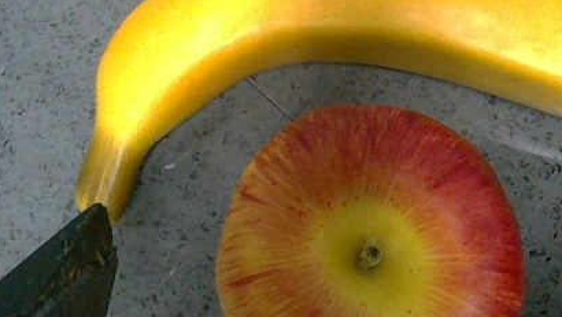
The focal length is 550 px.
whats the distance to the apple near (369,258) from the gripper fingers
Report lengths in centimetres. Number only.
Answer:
1.5
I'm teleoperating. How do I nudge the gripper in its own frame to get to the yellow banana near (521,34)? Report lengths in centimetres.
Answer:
right: 5.9, then up: 0.8, then forward: 6.2
